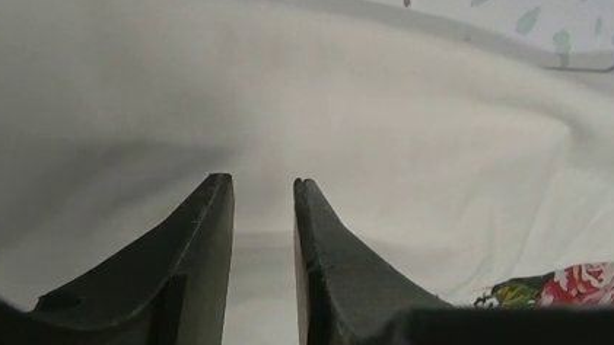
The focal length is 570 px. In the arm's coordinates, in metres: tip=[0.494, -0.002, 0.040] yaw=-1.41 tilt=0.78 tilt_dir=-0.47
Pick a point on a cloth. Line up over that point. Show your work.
Cloth: at (16, 121)
Spot straight below the gripper: (224, 159)
Error right in the picture ~ -0.055 m
Error up in the picture ~ 0.019 m
Picture right, in the arm's axes = (cos(yaw), sin(yaw)) = (cos(-1.41), sin(-1.41)) = (0.160, -0.987)
Picture up, in the arm's axes = (-sin(yaw), cos(yaw)) = (0.987, 0.160)
Move = error right * picture right + error up * picture up = -0.055 * (0.160, -0.987) + 0.019 * (0.987, 0.160) = (0.010, 0.057) m
Target = tip + move = (0.494, -0.002) + (0.010, 0.057) = (0.504, 0.055) m
Distance to move = sqrt(0.010**2 + 0.057**2) = 0.058 m
Already lined up (within 0.02 m)? 0.058 >= 0.02, so no
